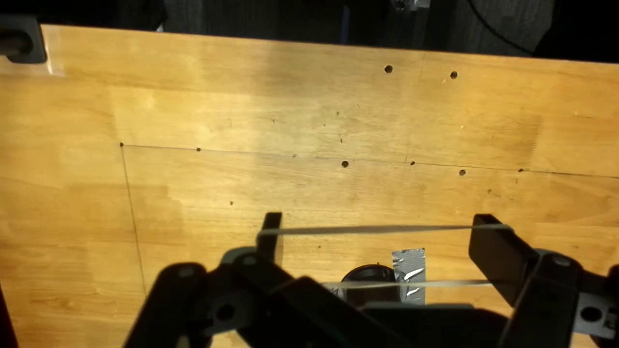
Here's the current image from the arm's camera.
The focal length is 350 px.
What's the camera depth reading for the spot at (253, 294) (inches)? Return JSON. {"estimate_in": 4.1}
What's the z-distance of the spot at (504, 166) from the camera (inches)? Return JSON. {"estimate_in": 19.1}
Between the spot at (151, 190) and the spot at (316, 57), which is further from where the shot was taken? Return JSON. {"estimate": "spot at (151, 190)"}
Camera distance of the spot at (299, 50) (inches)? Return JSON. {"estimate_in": 17.3}
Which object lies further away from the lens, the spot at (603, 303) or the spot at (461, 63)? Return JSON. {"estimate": "spot at (461, 63)"}
